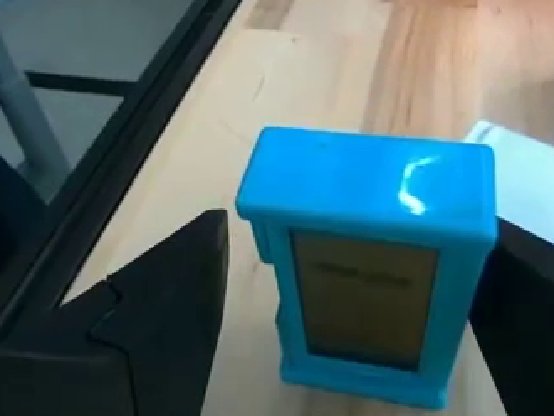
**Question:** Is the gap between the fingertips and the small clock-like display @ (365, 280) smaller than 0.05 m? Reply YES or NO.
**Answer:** YES

